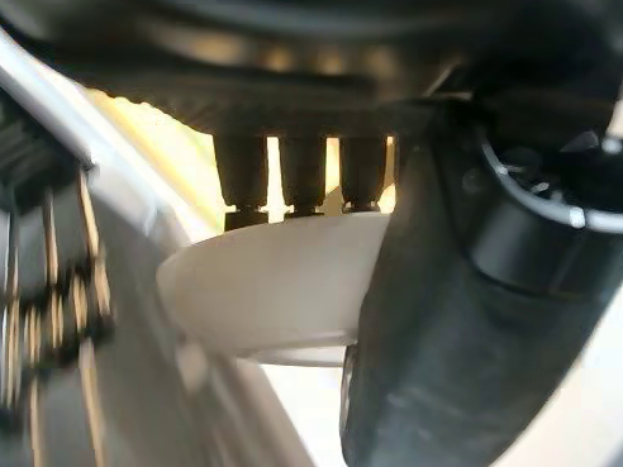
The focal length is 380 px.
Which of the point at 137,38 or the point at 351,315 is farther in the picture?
the point at 351,315

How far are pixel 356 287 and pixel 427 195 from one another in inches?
1.27

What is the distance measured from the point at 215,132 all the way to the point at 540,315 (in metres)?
0.071

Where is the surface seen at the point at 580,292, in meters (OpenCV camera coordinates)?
(0.041, 0.009, 0.054)

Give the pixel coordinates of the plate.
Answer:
(272, 295)

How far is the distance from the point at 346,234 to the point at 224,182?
4.8 centimetres

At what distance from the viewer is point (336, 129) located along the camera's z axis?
0.075 m

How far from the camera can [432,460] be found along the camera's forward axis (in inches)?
3.25

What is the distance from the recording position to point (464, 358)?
0.067m

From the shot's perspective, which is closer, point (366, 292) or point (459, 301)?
point (459, 301)

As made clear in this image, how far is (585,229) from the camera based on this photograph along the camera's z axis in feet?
0.160

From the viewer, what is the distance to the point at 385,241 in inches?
3.07

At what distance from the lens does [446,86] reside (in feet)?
0.194

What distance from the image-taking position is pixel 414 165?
0.067 m

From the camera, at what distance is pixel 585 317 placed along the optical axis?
57 millimetres

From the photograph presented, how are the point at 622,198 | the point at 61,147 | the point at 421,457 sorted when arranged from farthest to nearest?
the point at 61,147
the point at 421,457
the point at 622,198

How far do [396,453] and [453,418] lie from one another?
1.8cm

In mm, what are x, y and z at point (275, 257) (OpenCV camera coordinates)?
(-9, 6, 99)
